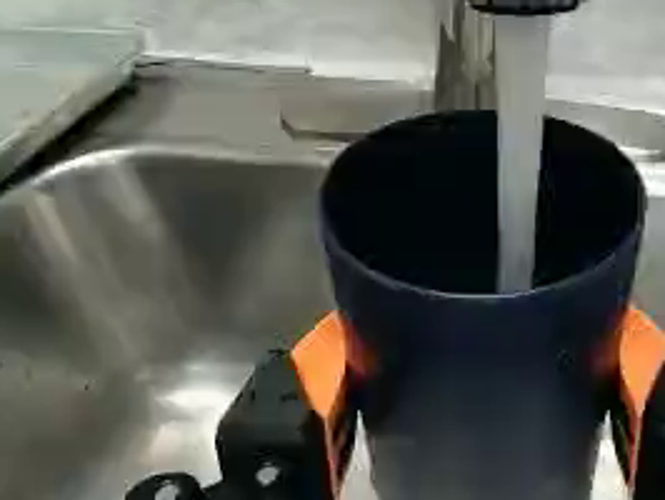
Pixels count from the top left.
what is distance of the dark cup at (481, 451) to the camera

5.2 inches

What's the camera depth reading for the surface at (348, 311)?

5.2 inches

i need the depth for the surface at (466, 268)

7.3 inches

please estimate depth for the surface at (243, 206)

16.2 inches

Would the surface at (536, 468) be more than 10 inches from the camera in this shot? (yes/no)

no

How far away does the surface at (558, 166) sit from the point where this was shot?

6.1 inches

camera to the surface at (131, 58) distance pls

18.0 inches

